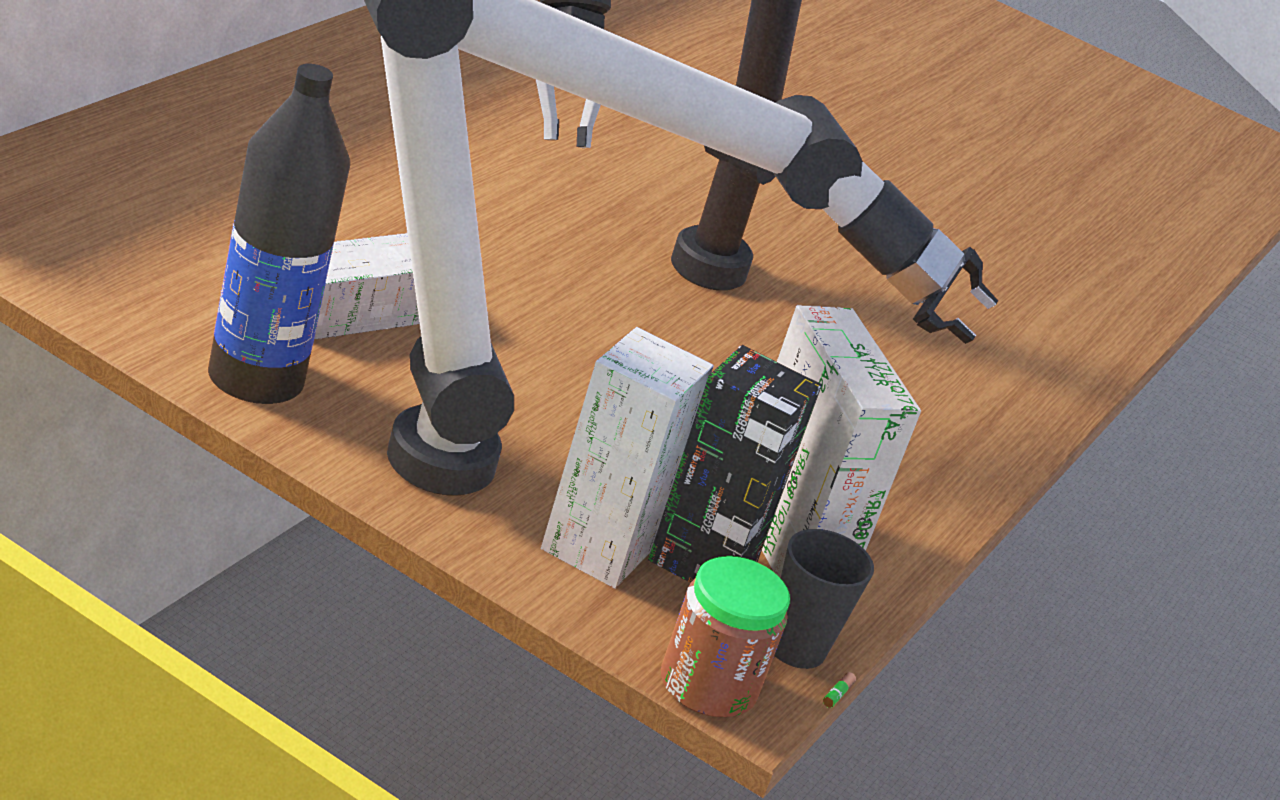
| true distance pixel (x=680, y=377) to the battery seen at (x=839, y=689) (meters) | 0.3 |
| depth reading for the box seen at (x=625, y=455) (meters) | 1.8 |
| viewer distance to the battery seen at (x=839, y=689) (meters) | 1.8 |
